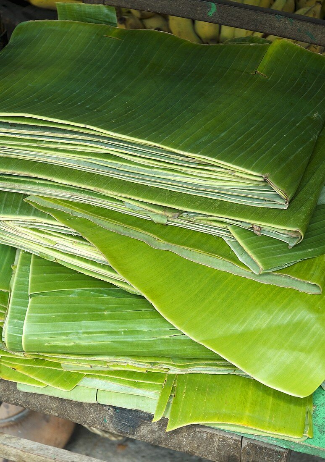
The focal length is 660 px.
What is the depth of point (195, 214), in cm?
88.4
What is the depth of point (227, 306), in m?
0.922
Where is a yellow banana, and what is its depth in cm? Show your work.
Location: (183, 28)
Edge pixels: (168, 17), (201, 42)
Span in pixels = sqrt((201 - 168)^2 + (42 - 17)^2) = 41 px
Real span: about 9.0 cm
Depth = focal length * real span / span in pixels = 660 * 9.0 / 41 = 144.9 cm
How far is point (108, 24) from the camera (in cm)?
110.6
